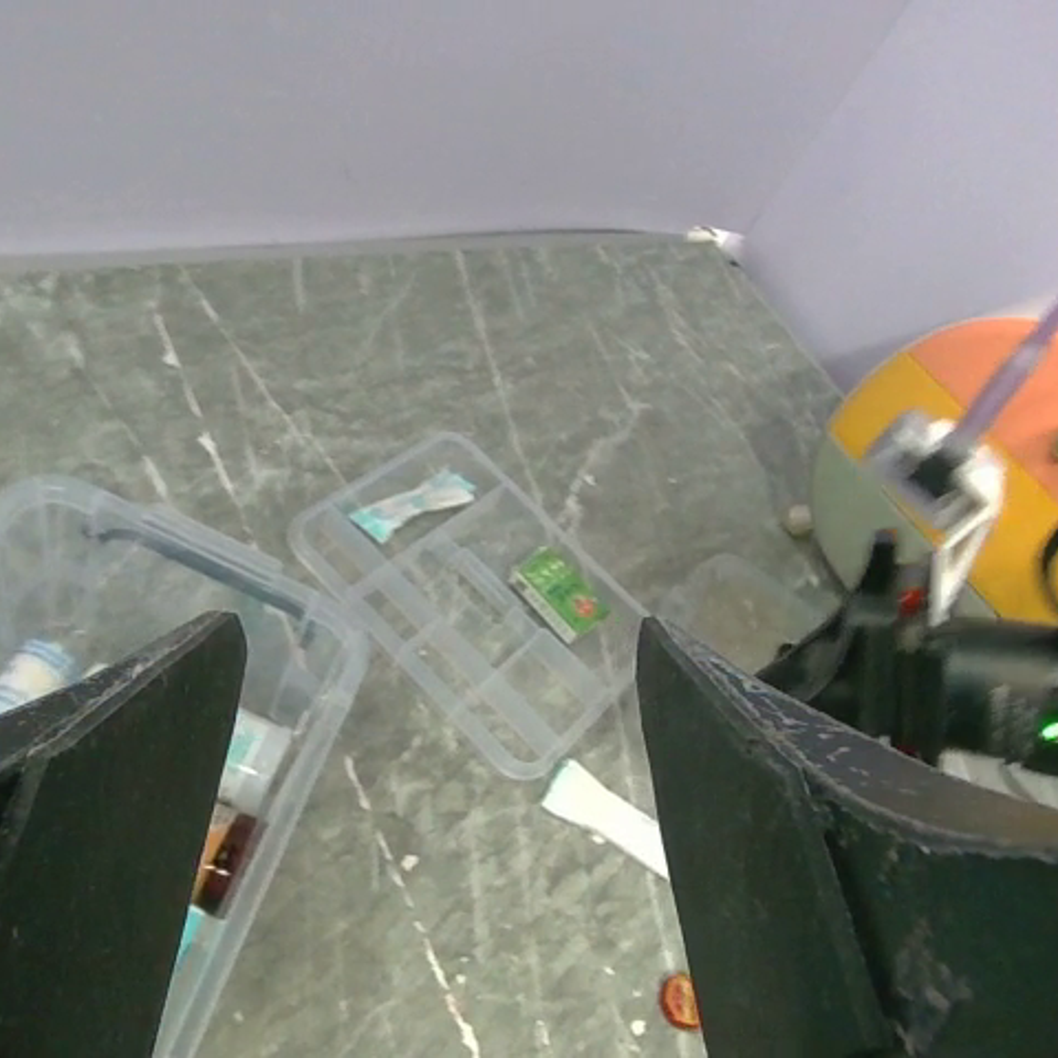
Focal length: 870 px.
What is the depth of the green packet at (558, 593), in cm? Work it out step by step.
Real size ≈ 6.1 cm
Edges: (527, 560), (590, 628)
Size in the image = √((590 − 527)² + (628 − 560)²) = 93 px
Distance = focal length × real size ÷ size in the image = 870 × 6.1 ÷ 93 = 57.1 cm
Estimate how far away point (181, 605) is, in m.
0.470
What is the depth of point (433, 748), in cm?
48.2
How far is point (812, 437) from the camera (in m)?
0.780
